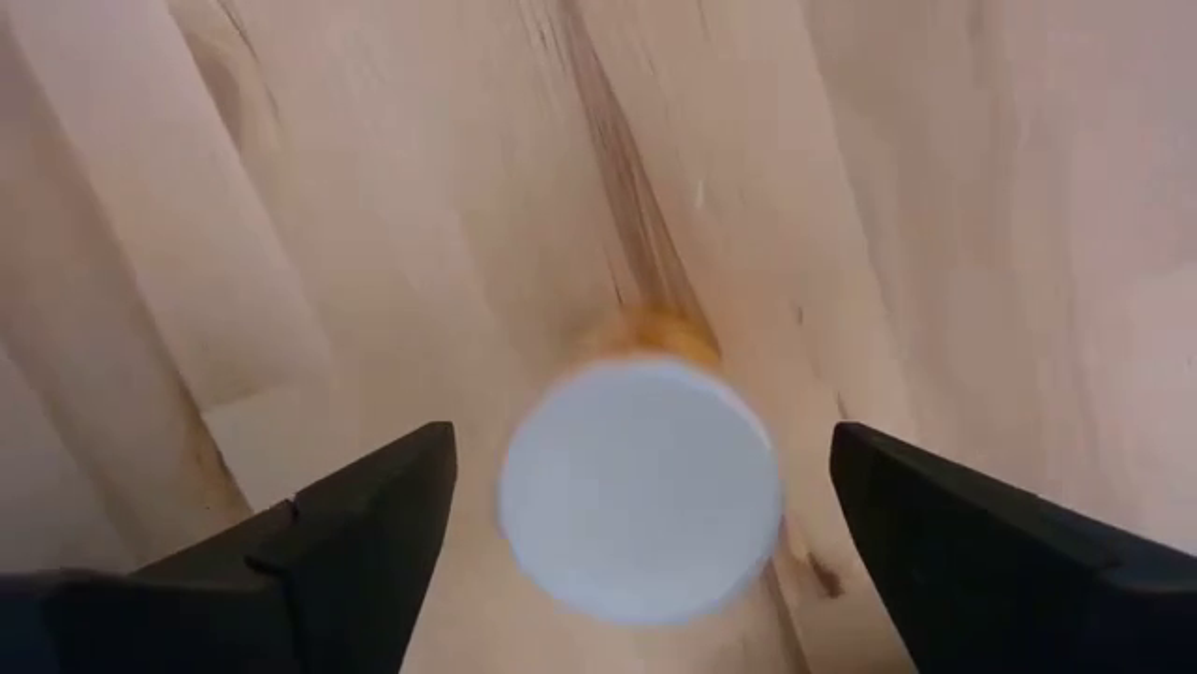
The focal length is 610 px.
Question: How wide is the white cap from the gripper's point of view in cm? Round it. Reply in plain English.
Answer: The span of the white cap from edge to edge is 4 cm.

